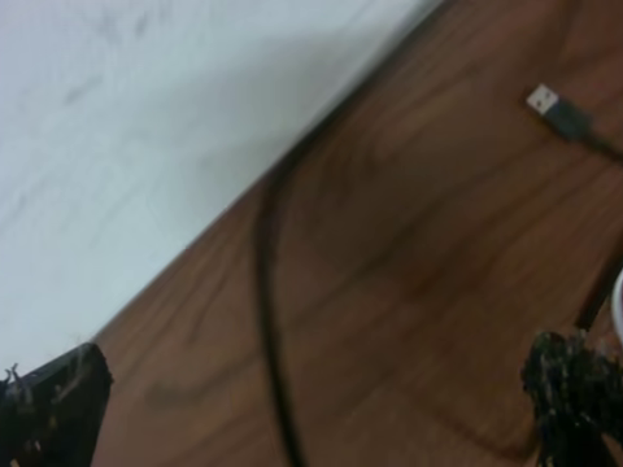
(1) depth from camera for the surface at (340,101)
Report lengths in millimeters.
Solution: 307 mm.
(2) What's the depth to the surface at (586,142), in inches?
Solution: 9.2 in.
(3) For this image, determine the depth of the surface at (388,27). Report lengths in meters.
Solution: 0.298 m.
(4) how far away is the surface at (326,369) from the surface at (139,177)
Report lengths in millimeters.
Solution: 158 mm.
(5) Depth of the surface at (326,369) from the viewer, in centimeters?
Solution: 23.9 cm.
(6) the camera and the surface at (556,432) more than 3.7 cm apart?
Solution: Yes.
